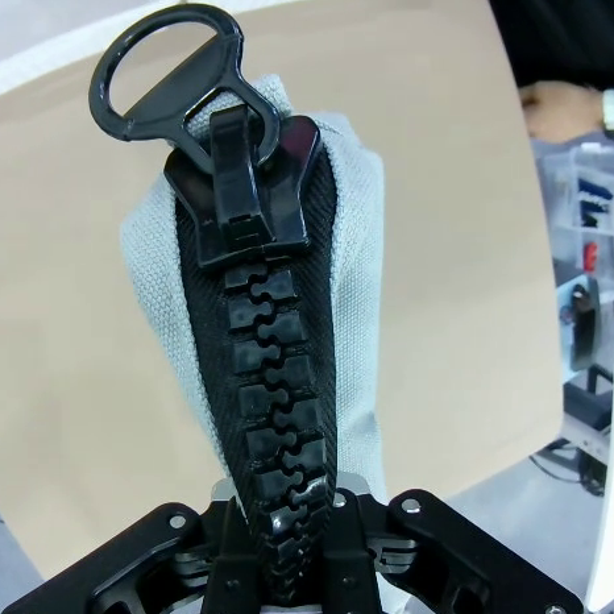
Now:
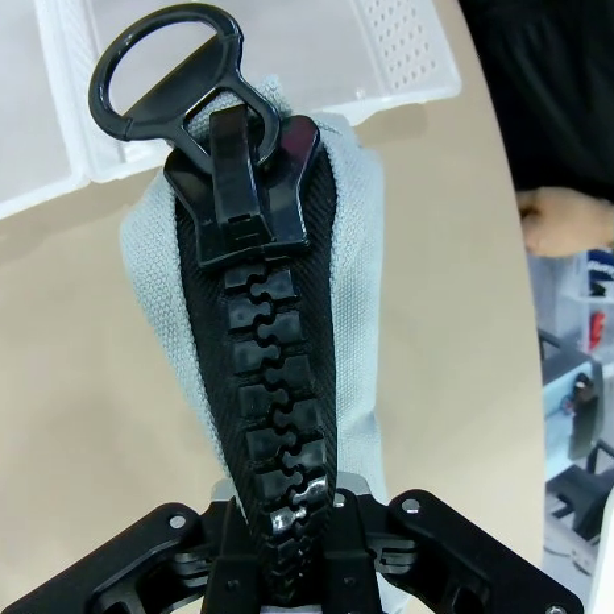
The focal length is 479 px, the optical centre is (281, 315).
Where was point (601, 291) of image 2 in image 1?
[593, 223]
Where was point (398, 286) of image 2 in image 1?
[421, 120]
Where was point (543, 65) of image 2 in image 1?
out of view
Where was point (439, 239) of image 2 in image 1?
[451, 87]
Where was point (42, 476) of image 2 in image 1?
[106, 293]
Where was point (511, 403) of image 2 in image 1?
[523, 236]
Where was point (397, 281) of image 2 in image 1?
[420, 116]
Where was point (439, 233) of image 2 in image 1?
[451, 82]
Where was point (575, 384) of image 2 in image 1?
[573, 294]
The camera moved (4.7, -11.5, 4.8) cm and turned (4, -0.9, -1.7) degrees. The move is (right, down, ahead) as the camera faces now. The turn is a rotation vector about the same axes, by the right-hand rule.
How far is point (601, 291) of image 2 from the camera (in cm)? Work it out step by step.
Match in image 1: (593, 223)
Lens distortion: too large to triangulate
Estimated depth ≈ 136.8 cm
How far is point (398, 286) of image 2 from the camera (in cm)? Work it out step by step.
Match in image 1: (421, 120)
Lens distortion: too large to triangulate
Estimated depth ≈ 33.4 cm
